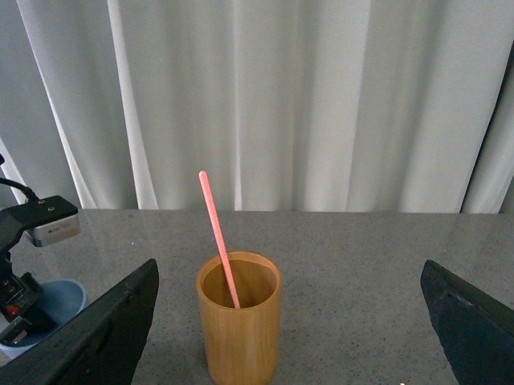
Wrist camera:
Prompt: How far does the cup at (239,336) sit from the gripper fingertips?
Response: Distance is 21.8 cm.

